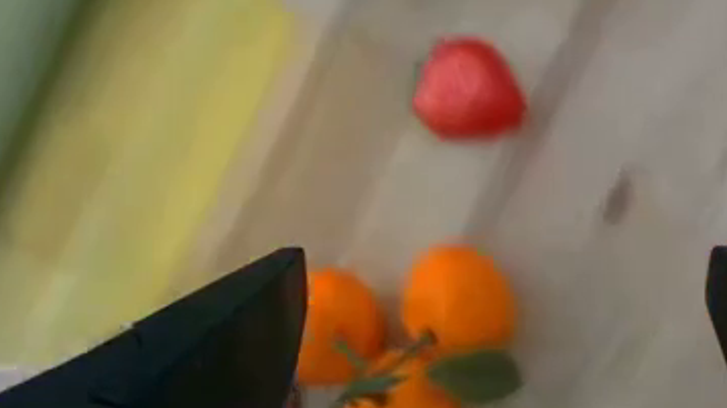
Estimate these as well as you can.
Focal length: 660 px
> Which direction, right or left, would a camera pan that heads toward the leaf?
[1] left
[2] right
2
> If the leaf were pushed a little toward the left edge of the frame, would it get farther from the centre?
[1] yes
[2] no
2
